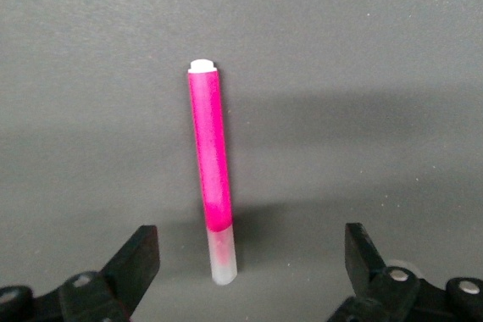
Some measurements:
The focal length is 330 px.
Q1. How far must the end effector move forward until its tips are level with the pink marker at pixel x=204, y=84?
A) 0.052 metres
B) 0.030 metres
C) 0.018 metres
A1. C) 0.018 metres

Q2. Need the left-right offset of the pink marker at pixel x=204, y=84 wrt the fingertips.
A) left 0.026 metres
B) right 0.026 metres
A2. A) left 0.026 metres

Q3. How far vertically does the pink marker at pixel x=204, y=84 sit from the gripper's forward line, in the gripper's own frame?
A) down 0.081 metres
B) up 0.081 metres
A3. B) up 0.081 metres

